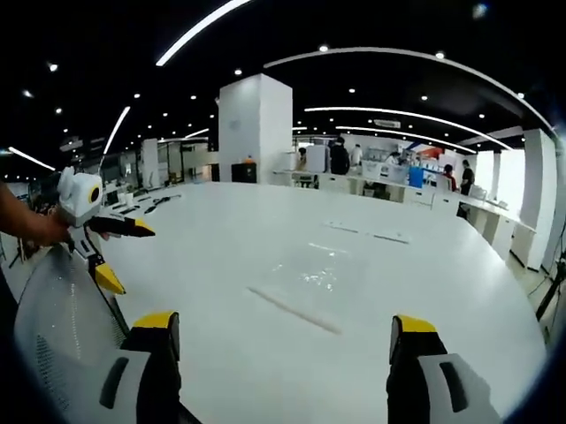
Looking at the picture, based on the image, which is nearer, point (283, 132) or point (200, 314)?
point (200, 314)

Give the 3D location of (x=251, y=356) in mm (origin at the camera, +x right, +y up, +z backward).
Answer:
(-39, -156, -185)

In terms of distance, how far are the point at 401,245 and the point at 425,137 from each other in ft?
23.089

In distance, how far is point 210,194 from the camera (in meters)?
1.109

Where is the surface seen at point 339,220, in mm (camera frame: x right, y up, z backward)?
(202, 26, -661)

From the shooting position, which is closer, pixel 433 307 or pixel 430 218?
pixel 433 307

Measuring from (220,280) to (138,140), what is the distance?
23.418 feet

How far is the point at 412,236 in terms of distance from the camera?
52.0 cm

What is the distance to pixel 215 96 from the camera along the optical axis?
3414 mm

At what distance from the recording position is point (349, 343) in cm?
20.0

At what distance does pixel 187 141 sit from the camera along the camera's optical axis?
559.9 cm

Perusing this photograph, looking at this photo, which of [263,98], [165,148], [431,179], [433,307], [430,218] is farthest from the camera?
[165,148]

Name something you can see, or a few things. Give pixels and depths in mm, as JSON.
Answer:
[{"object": "white column", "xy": [255, 132], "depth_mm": 2553}, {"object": "bag", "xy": [310, 283], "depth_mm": 329}]

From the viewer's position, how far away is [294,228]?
1.905 feet

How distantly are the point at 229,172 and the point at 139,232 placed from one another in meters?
2.980

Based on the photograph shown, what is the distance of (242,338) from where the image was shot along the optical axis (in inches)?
8.30

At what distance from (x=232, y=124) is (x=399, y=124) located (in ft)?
17.190

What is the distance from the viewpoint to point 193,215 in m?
0.720
